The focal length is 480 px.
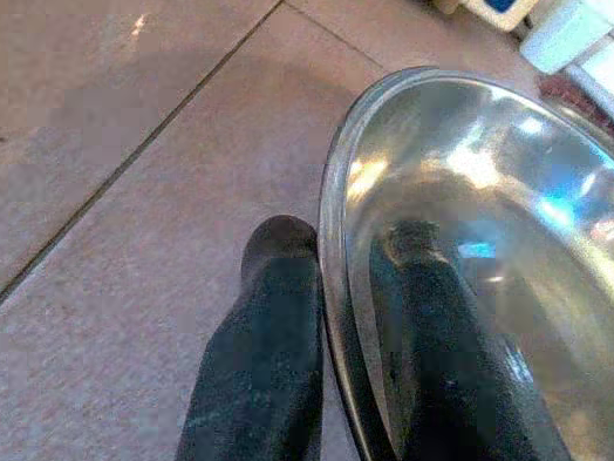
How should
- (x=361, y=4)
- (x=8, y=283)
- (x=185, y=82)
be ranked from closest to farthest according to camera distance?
(x=8, y=283), (x=185, y=82), (x=361, y=4)

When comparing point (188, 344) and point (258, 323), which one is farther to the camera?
point (188, 344)

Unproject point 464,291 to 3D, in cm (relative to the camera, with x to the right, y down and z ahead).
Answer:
(2.4, 0.9, 7.1)

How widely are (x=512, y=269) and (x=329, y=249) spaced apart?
0.369 ft

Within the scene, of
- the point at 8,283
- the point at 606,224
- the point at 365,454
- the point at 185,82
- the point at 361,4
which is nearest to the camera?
the point at 365,454

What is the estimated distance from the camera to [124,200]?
4.83 inches

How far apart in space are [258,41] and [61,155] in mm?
104

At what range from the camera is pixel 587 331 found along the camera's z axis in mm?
170

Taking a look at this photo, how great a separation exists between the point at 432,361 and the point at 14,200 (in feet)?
0.329

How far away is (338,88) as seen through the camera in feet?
0.657

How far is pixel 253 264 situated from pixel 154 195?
0.049m

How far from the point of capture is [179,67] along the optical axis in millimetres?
162

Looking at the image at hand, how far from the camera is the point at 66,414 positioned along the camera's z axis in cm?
9.1

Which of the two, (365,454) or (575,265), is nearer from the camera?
(365,454)

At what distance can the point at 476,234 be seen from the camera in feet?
0.560

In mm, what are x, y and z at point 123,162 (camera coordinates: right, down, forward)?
(-50, -19, 129)

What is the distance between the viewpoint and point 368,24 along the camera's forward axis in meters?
0.253

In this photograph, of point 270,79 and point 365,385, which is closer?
point 365,385

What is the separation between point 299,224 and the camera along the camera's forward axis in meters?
0.103

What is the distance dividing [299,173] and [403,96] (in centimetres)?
4.2

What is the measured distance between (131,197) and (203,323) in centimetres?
3.9

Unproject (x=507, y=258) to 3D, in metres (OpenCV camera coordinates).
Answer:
(0.076, 0.011, 0.175)

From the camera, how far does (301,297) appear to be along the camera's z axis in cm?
7.2
